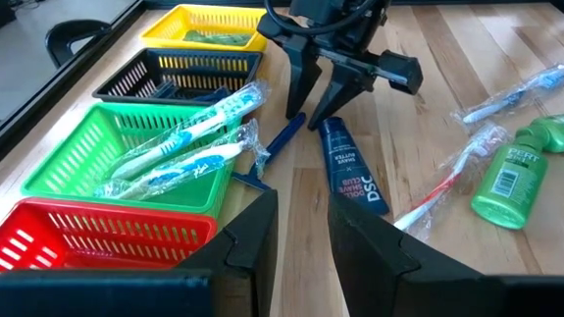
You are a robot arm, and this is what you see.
The distance from the camera to point column 100, row 173 exceeds that to point column 151, row 230 by 3.2 inches.
The real-world distance between point column 486, row 312 and point column 151, row 230 is approximately 8.5 inches.
From the viewpoint of this photo, point column 513, row 100 is 13.9 inches away.
The image puts point column 50, row 17 at a depth of 114.5 inches.
